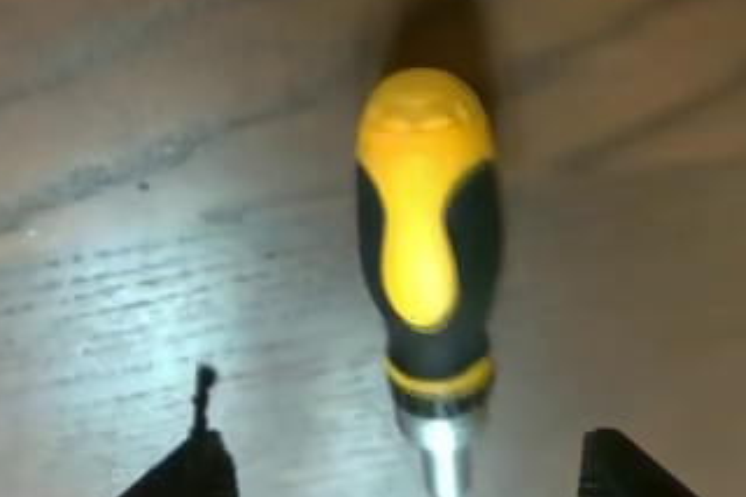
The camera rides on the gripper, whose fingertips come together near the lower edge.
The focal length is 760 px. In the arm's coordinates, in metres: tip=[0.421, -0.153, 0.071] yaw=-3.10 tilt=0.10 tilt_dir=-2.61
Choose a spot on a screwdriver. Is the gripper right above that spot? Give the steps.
Screwdriver: at (430, 264)
Going straight down, the gripper lands at: (378, 285)
Error right in the image ≈ 0.009 m
Error up in the image ≈ 0.006 m
Image right, in the arm's axes = (cos(yaw), sin(yaw)) = (cos(-3.10), sin(-3.10)) = (-0.999, -0.042)
Image up, in the arm's axes = (-sin(yaw), cos(yaw)) = (0.042, -0.999)
Move = error right · image right + error up · image up = 0.009 · (-0.999, -0.042) + 0.006 · (0.042, -0.999) = (-0.009, -0.006) m
Target = tip + move = (0.421, -0.153) + (-0.009, -0.006) = (0.412, -0.159) m
Length of the move = √((-0.009)² + (-0.006)²) = 0.011 m
Lined up (within 0.02 m)? 0.011 < 0.02, so yes
